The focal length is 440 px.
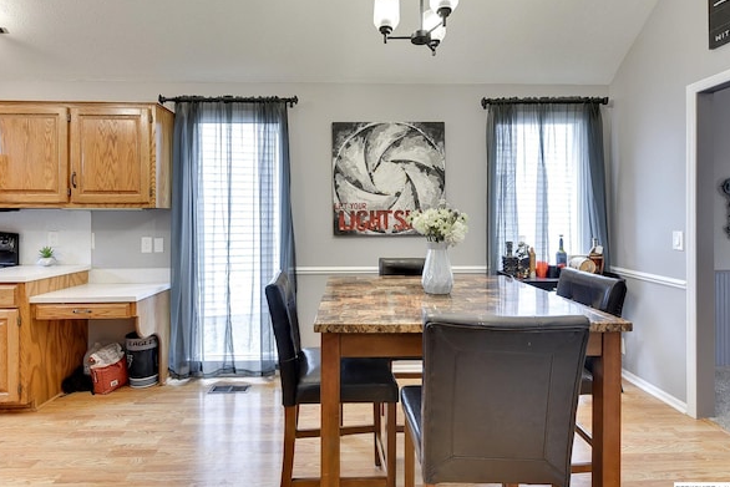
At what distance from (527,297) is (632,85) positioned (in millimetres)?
2376

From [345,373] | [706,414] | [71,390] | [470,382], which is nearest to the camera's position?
[470,382]

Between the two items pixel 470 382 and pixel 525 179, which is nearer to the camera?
pixel 470 382

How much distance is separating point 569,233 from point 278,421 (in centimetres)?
270

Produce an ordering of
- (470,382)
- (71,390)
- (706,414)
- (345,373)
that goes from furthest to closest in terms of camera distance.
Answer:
(71,390), (706,414), (345,373), (470,382)

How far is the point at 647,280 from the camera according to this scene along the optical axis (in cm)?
319

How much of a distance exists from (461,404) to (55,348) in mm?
3141

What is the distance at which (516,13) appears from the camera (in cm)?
309

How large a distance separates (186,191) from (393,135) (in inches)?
67.1

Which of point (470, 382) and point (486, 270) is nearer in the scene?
point (470, 382)

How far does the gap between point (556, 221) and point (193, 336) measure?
10.2 feet

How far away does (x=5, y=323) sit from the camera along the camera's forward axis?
9.18ft

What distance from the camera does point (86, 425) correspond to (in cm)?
270

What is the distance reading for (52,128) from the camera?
10.2ft

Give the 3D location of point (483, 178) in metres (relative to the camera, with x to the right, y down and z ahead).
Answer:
(0.99, -0.54, 3.63)

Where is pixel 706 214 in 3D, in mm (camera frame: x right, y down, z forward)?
(2112, -178, 2686)

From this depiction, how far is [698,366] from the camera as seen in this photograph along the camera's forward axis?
272cm

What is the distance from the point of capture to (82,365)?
3434mm

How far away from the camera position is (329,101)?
3562 mm

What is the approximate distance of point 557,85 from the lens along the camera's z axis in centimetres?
363

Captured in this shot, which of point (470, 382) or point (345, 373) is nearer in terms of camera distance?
point (470, 382)

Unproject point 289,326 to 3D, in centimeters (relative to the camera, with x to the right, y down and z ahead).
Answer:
(-32, 35, 183)

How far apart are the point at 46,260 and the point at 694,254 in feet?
15.1
